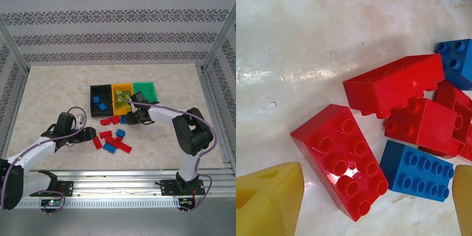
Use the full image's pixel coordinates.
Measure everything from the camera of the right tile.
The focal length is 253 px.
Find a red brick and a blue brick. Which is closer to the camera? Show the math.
Red brick: pixel (341, 159), depth ≈ 13.9 cm
Blue brick: pixel (417, 170), depth ≈ 18.2 cm
Comparison: 13.9 < 18.2
Closer to the camera: red brick
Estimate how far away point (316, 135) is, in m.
0.131
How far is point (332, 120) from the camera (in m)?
0.136
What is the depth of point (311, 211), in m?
0.151
